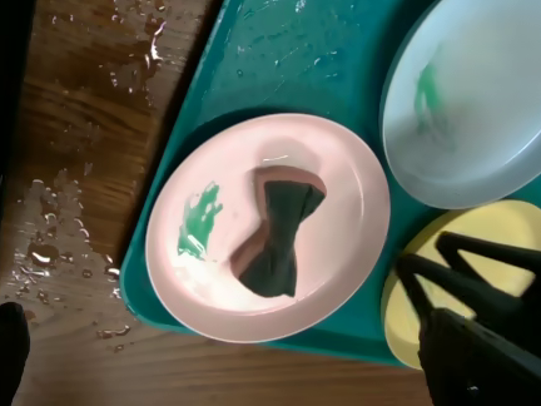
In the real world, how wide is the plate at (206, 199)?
About 18.4cm across.
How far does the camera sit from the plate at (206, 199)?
28.9cm.
